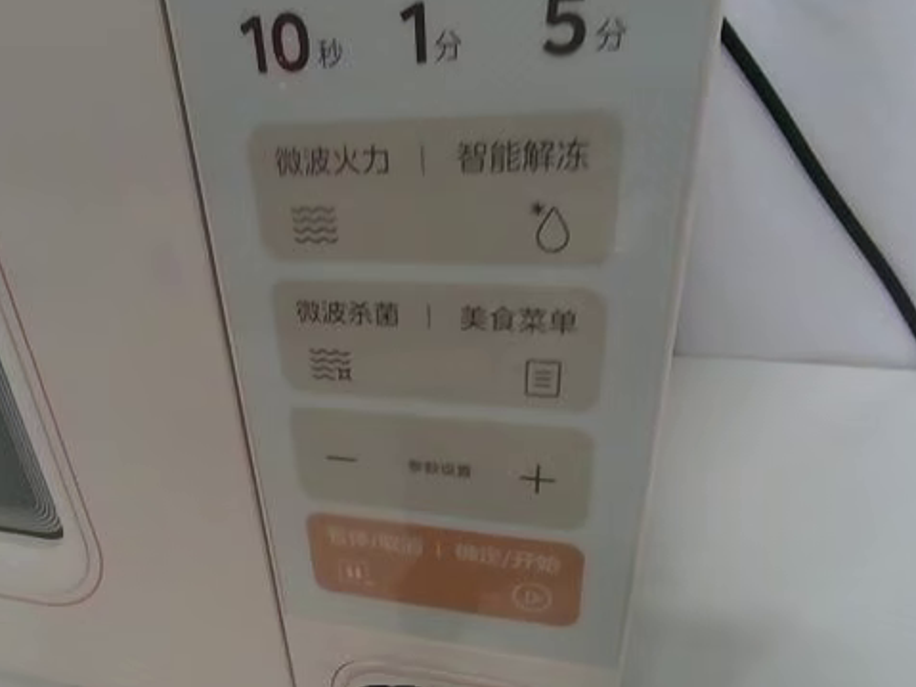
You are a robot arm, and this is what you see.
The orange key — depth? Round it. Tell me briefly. 16 cm or so.
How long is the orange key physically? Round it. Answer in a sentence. It's about 6 cm long.
